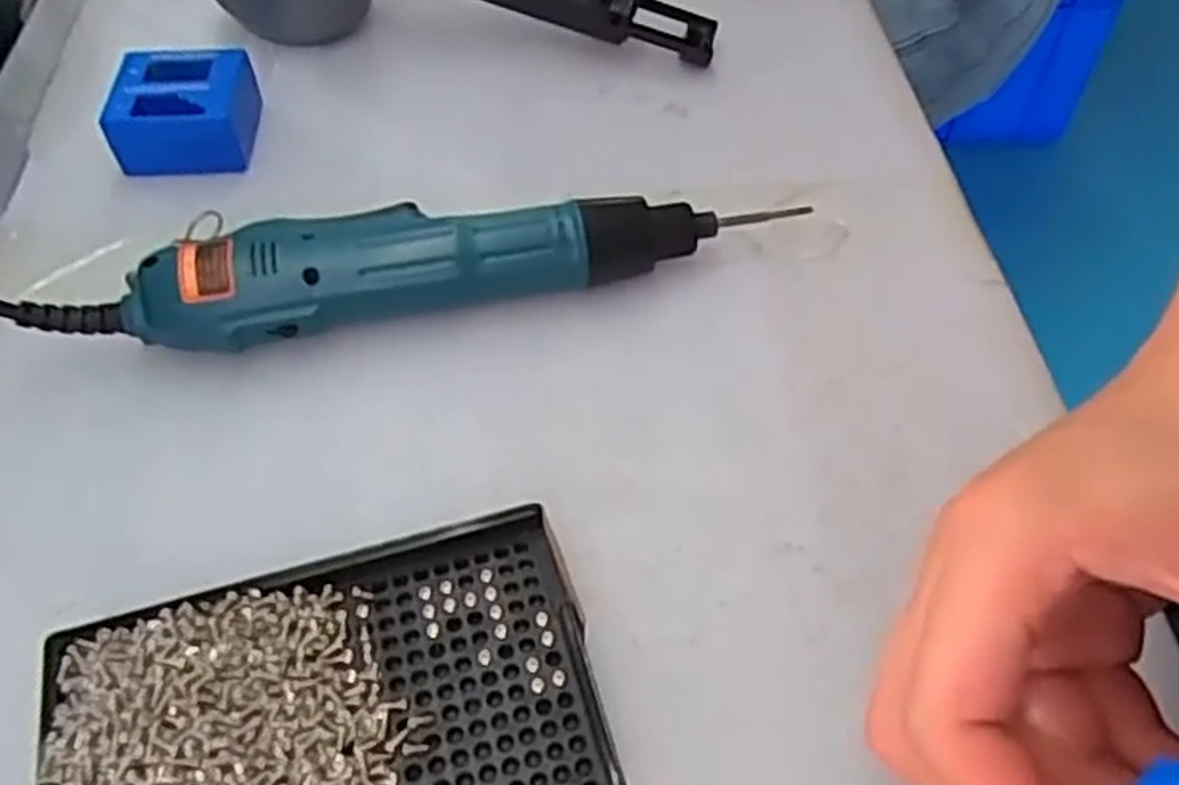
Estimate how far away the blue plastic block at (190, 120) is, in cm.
41.6
